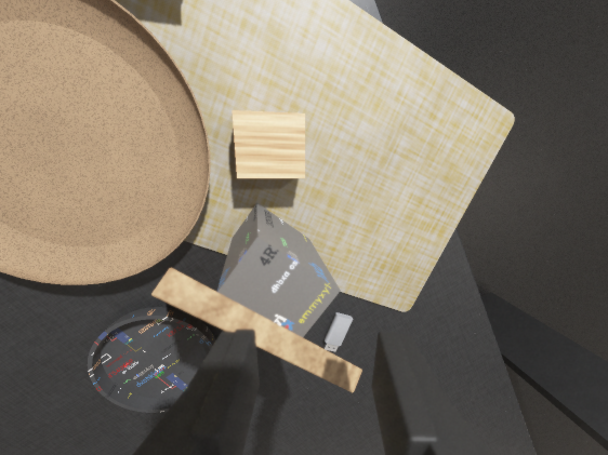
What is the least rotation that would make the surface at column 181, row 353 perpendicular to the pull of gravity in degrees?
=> ~0 deg
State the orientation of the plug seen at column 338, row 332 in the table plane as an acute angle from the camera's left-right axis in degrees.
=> ~69 deg
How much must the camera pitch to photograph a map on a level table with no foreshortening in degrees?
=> ~17 deg
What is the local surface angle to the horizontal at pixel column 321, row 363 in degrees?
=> ~28 deg
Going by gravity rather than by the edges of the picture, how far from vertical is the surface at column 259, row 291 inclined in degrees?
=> ~90 deg
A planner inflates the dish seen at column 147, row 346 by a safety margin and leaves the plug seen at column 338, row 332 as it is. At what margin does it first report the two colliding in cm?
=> ~11 cm
